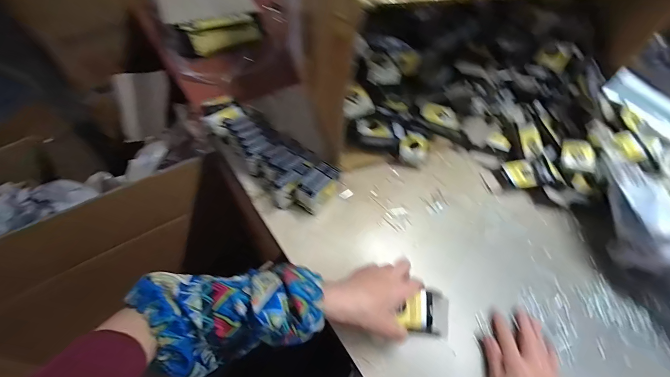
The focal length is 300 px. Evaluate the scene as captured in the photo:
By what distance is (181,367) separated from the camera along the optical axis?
0.311 meters

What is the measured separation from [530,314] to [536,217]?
180 millimetres

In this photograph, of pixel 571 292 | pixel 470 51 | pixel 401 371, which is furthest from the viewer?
pixel 470 51

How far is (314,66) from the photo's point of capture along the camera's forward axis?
0.563 metres

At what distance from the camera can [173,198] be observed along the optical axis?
722mm

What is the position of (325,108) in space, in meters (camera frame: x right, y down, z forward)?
(-0.017, -0.140, 0.526)

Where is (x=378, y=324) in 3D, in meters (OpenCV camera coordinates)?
(0.051, 0.160, 0.353)

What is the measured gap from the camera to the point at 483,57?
57.6cm

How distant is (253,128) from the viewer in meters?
0.562

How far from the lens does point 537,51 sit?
0.594m

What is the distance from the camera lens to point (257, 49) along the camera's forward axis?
863mm

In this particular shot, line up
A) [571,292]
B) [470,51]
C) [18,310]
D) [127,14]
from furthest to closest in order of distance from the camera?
1. [127,14]
2. [18,310]
3. [470,51]
4. [571,292]

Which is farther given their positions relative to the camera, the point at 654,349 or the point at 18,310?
the point at 18,310

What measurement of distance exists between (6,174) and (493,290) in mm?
1534

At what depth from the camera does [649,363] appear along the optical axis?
15.87 inches

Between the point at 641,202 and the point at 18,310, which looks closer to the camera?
the point at 641,202

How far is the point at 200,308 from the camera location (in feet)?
1.025

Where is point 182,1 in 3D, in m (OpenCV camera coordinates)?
(-0.451, -0.553, 0.886)

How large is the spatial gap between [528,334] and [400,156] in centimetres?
34.0

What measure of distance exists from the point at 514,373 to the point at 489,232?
214mm

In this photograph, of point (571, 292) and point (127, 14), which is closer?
point (571, 292)

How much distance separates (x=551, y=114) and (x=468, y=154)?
0.581ft

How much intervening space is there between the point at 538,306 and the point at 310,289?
34.9 cm
